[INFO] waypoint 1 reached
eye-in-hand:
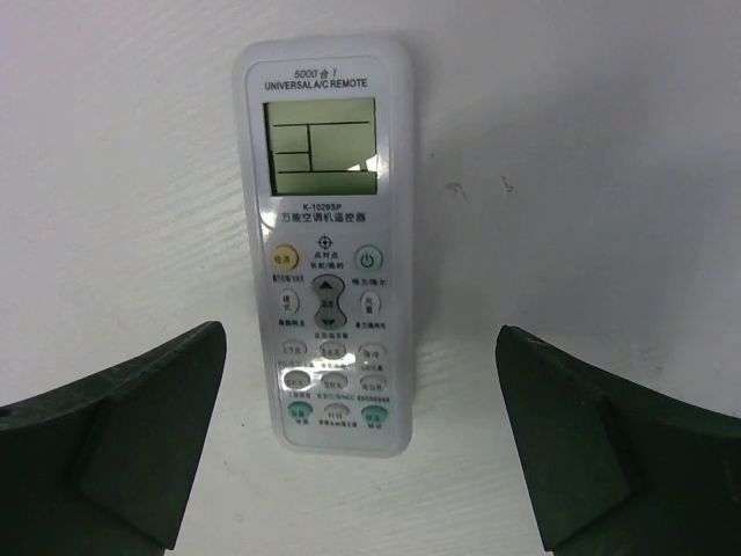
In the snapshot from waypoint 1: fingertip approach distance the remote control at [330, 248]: 12 millimeters
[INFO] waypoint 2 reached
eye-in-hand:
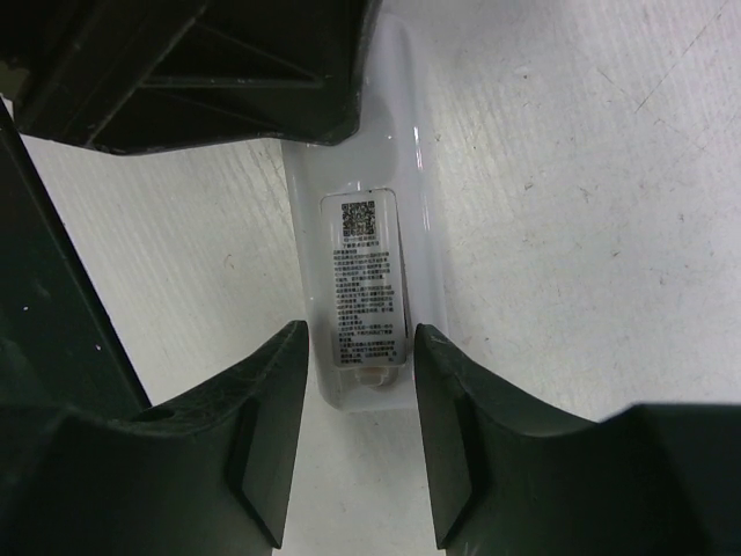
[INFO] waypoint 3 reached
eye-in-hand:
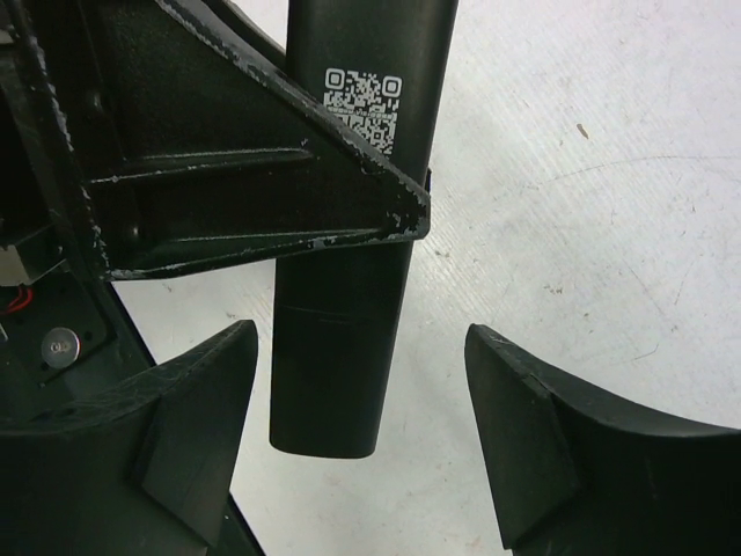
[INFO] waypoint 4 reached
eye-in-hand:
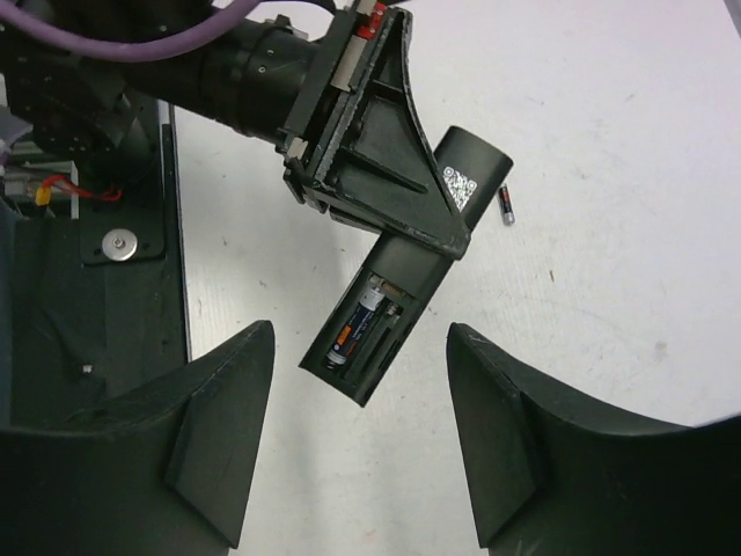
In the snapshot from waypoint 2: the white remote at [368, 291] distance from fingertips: 14 millimeters
